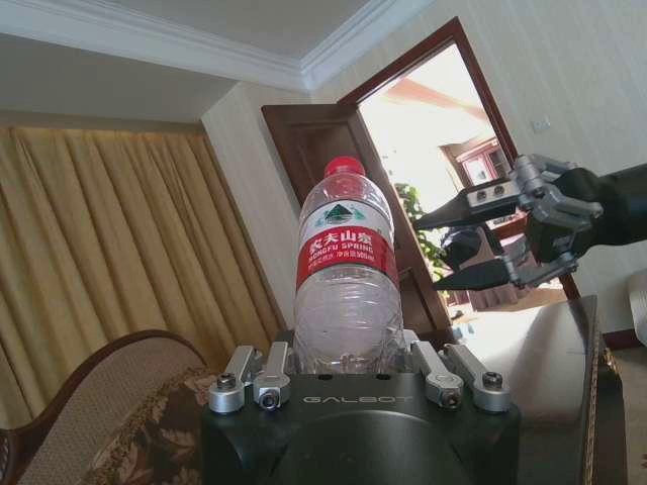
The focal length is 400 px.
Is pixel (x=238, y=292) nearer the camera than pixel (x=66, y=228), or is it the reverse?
Pixel (x=66, y=228)

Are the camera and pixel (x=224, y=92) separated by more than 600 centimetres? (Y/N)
N

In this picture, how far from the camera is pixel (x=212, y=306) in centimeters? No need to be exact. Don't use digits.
Two hundred sixty-one centimetres

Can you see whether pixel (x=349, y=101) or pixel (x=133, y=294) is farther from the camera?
Pixel (x=349, y=101)

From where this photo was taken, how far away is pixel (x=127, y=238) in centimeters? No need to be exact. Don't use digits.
Two hundred thirty-nine centimetres

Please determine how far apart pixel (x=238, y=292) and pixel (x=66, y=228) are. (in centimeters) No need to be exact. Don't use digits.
One hundred fourteen centimetres

